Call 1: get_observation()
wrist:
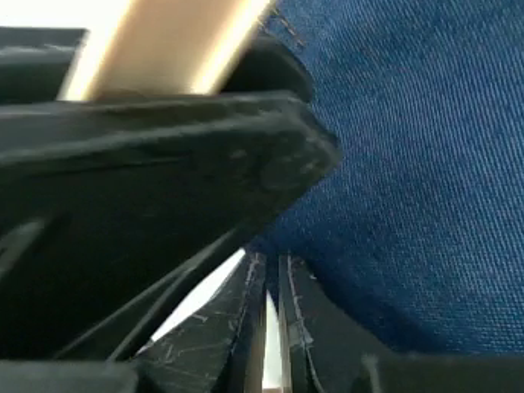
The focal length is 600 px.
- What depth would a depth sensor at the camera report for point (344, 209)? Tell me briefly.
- Roughly 16.8 cm from the viewpoint.
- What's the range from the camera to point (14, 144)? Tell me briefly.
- 6.1 cm, roughly.
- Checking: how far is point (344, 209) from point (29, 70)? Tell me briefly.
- approx 10.9 cm
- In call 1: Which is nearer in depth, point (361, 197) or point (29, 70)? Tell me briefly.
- Looks like point (29, 70).
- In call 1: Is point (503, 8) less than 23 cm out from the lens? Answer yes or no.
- yes
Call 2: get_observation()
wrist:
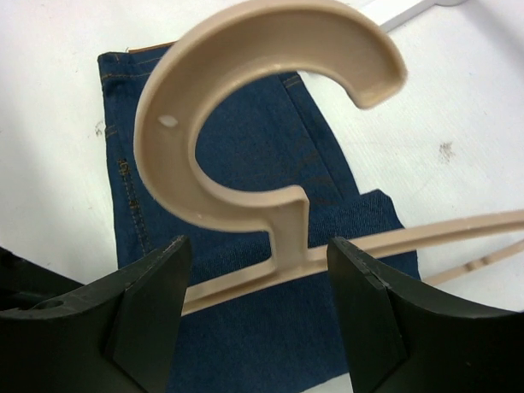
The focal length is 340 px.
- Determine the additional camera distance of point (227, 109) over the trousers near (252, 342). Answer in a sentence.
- It's 5.3 cm farther away.
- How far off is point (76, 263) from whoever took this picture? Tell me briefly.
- About 32.1 cm.
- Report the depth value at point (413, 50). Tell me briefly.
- Close to 35.6 cm.
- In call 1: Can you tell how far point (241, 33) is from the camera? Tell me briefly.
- 7.1 cm from the camera.
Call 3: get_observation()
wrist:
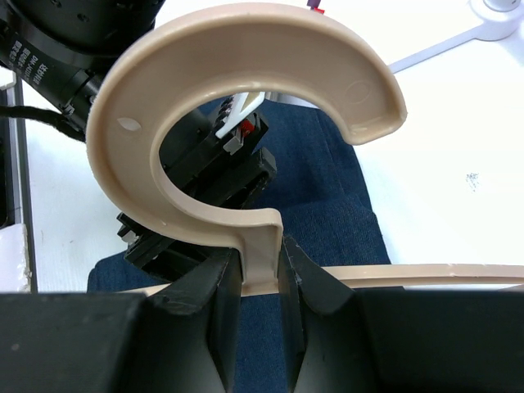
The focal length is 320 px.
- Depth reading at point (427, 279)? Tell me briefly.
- 16.0 cm from the camera.
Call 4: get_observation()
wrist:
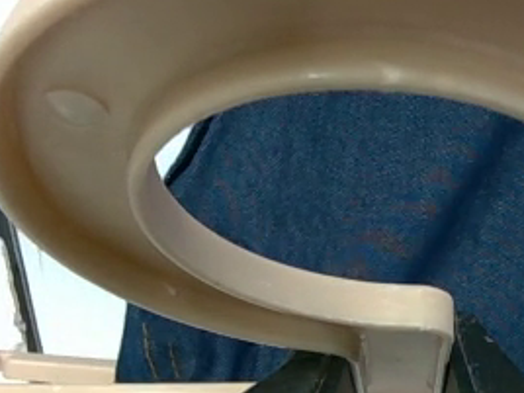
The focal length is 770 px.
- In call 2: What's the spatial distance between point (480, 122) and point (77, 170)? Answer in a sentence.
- I get 41.0 cm.
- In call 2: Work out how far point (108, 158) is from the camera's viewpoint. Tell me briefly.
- 32.0 cm from the camera.
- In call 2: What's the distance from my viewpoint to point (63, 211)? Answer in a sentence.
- Point (63, 211) sits about 33.5 cm away.
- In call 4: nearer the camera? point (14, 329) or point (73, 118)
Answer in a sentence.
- Pretty sure it's point (73, 118).
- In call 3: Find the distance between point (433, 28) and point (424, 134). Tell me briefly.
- Estimated: 12.2 cm.
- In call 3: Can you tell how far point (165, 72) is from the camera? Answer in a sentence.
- That's 7.6 cm.
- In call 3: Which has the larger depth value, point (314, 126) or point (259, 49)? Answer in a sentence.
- The more distant is point (314, 126).
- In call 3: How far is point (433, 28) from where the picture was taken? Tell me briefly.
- Close to 34.3 cm.
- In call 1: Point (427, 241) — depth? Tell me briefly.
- Maybe 15.5 cm.
